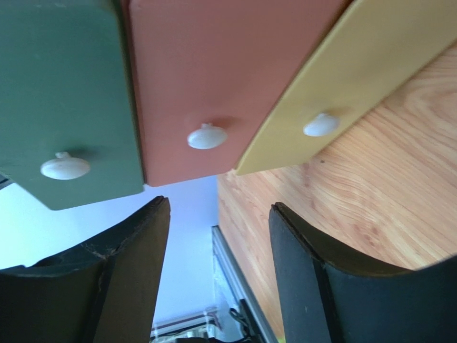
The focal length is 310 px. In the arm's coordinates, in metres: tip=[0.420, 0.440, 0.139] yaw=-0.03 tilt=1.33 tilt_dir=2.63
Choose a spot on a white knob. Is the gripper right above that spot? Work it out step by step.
White knob: at (66, 167)
Spot straight below the gripper: (411, 176)
Error right in the picture ≈ -0.027 m
Error up in the picture ≈ 0.018 m
Picture right, in the arm's axes = (cos(yaw), sin(yaw)) = (cos(-0.03), sin(-0.03)) = (1.000, -0.030)
Picture up, in the arm's axes = (-sin(yaw), cos(yaw)) = (0.030, 1.000)
Move = error right × picture right + error up × picture up = -0.027 × (1.000, -0.030) + 0.018 × (0.030, 1.000) = (-0.026, 0.019) m
Goal = tip + move = (0.420, 0.440) + (-0.026, 0.019) = (0.394, 0.459) m
Length of the move = √((-0.026)² + 0.019²) = 0.032 m
Lined up (within 0.02 m)? 0.032 ≥ 0.02, so no
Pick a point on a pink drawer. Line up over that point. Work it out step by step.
Pink drawer: at (223, 49)
Spot straight below the gripper: (411, 176)
Error right in the picture ≈ 0.006 m (as if seen from straight overhead; perspective puts the point's pixel left of the landing spot)
Error up in the picture ≈ 0.071 m
Picture right, in the arm's axes = (cos(yaw), sin(yaw)) = (cos(-0.03), sin(-0.03)) = (1.000, -0.030)
Picture up, in the arm's axes = (-sin(yaw), cos(yaw)) = (0.030, 1.000)
Move = error right × picture right + error up × picture up = 0.006 × (1.000, -0.030) + 0.071 × (0.030, 1.000) = (0.008, 0.071) m
Goal = tip + move = (0.420, 0.440) + (0.008, 0.071) = (0.428, 0.511) m
Length of the move = √(0.008² + 0.071²) = 0.071 m
Lined up before moving (within 0.02 m)? 0.071 ≥ 0.02, so no
